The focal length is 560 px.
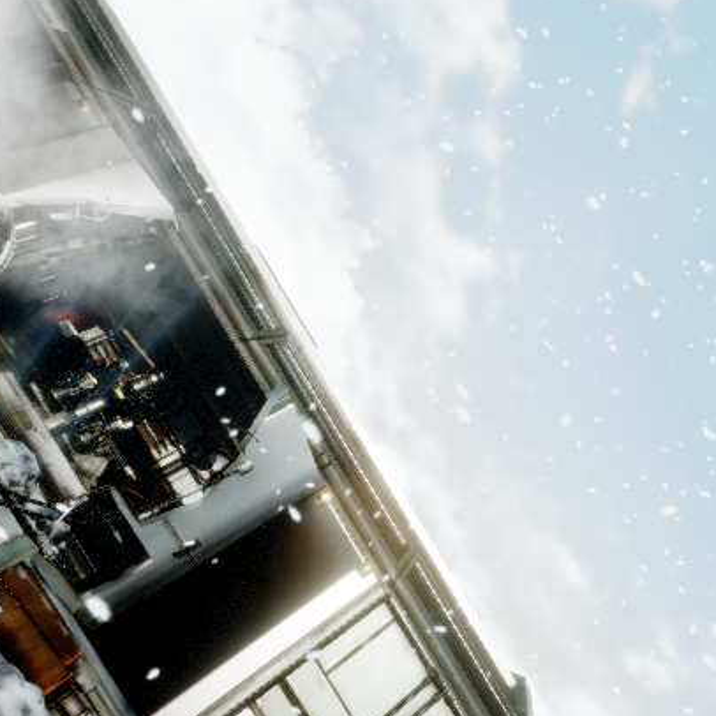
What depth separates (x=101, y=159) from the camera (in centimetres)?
680

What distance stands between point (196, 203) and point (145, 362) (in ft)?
21.2

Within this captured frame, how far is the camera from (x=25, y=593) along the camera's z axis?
4.93 m

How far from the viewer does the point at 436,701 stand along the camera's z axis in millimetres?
6256

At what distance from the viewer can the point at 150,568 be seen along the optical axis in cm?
587

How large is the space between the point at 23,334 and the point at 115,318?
251cm

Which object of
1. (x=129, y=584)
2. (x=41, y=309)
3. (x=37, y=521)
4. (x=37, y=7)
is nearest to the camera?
(x=129, y=584)

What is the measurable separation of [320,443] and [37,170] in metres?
4.20

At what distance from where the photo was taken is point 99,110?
7.69m

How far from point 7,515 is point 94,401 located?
24.7ft

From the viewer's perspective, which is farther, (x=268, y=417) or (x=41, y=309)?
(x=41, y=309)

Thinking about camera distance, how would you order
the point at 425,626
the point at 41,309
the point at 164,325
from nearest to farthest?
the point at 425,626 → the point at 164,325 → the point at 41,309

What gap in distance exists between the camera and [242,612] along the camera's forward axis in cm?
620

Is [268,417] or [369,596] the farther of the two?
[369,596]

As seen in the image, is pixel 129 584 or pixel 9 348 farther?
pixel 9 348

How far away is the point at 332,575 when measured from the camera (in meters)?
6.54

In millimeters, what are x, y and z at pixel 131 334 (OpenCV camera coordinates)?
(-5158, -447, 14229)

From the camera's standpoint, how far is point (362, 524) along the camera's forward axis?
7.18 meters

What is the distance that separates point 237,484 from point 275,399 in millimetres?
992

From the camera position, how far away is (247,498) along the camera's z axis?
620cm

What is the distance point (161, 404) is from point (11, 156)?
342 inches

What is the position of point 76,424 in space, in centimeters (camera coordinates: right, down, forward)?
(-580, 149, 1279)

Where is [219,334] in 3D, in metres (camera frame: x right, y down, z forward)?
(-2.83, -0.42, 12.66)
